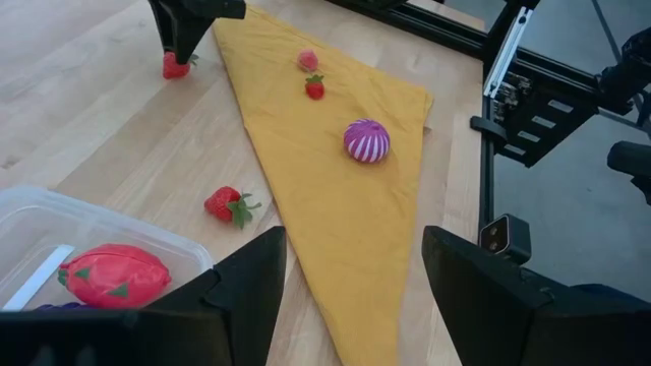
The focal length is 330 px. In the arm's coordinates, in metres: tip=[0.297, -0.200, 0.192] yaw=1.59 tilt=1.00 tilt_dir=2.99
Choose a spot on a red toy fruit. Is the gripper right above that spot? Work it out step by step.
Red toy fruit: pixel (116, 278)
Where the gripper would land: (277, 348)
Error right in the image ≈ -0.121 m
Error up in the image ≈ 0.032 m
Image right, in the arm's axes = (cos(yaw), sin(yaw)) = (cos(1.59), sin(1.59)) = (-0.019, 1.000)
Image up, in the arm's axes = (-sin(yaw), cos(yaw)) = (-1.000, -0.019)
Move = error right × image right + error up × image up = -0.121 × (-0.019, 1.000) + 0.032 × (-1.000, -0.019) = (-0.030, -0.122) m
New position = tip + move = (0.297, -0.200) + (-0.030, -0.122) = (0.267, -0.322) m
Length of the move = √((-0.030)² + (-0.122)²) = 0.126 m
Lined up (within 0.02 m)? 0.126 ≥ 0.02, so no
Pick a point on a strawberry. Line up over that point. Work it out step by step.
Strawberry: pixel (225, 203)
Where the gripper would land: (277, 348)
Error right in the image ≈ -0.062 m
Error up in the image ≈ 0.116 m
Image right, in the arm's axes = (cos(yaw), sin(yaw)) = (cos(1.59), sin(1.59)) = (-0.019, 1.000)
Image up, in the arm's axes = (-sin(yaw), cos(yaw)) = (-1.000, -0.019)
Move = error right × image right + error up × image up = -0.062 × (-0.019, 1.000) + 0.116 × (-1.000, -0.019) = (-0.115, -0.064) m
New position = tip + move = (0.297, -0.200) + (-0.115, -0.064) = (0.182, -0.264) m
Length of the move = √((-0.115)² + (-0.064)²) = 0.132 m
Lined up already (within 0.02 m)? 0.132 ≥ 0.02, so no
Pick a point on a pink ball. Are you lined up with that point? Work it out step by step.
Pink ball: pixel (367, 141)
Where the gripper would land: (277, 348)
Error right in the image ≈ 0.078 m
Error up in the image ≈ 0.213 m
Image right, in the arm's axes = (cos(yaw), sin(yaw)) = (cos(1.59), sin(1.59)) = (-0.019, 1.000)
Image up, in the arm's axes = (-sin(yaw), cos(yaw)) = (-1.000, -0.019)
Move = error right × image right + error up × image up = 0.078 × (-0.019, 1.000) + 0.213 × (-1.000, -0.019) = (-0.214, 0.074) m
New position = tip + move = (0.297, -0.200) + (-0.214, 0.074) = (0.083, -0.126) m
Length of the move = √((-0.214)² + 0.074²) = 0.226 m
Lined up (within 0.02 m)? 0.226 ≥ 0.02, so no
